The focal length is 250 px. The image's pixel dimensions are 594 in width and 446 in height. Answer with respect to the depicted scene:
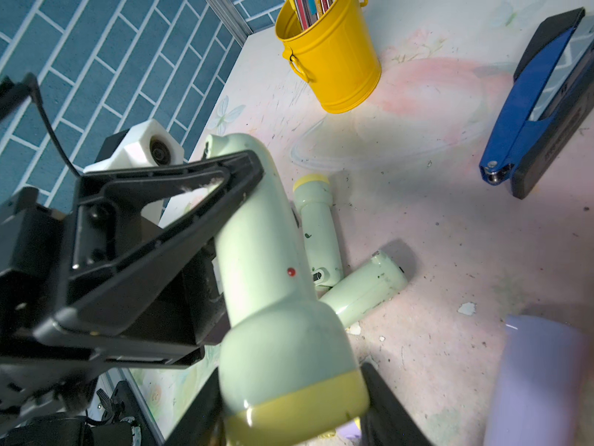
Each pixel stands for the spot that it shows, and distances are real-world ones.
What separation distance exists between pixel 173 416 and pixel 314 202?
339 millimetres

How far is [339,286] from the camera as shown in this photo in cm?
23.5

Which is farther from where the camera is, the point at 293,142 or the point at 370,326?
the point at 293,142

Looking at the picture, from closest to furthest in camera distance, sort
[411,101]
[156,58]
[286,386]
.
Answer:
[286,386] < [411,101] < [156,58]

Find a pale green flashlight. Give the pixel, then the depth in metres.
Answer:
[267, 251], 0.084 metres

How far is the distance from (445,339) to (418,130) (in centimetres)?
20.3

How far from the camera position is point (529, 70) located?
0.222m

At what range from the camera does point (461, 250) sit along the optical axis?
22.6 centimetres

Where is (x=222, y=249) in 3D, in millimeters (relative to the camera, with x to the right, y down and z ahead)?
(-27, 9, 89)

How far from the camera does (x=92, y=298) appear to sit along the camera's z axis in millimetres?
72

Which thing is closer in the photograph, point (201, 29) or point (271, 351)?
point (271, 351)

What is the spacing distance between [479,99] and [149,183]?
1.027 feet

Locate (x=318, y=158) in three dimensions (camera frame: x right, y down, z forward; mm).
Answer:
(30, -83, 356)

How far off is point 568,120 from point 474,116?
0.255ft

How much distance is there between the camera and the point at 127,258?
7.7cm

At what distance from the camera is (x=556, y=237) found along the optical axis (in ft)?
0.645

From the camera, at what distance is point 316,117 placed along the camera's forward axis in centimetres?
38.8

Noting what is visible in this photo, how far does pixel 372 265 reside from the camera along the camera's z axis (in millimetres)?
226
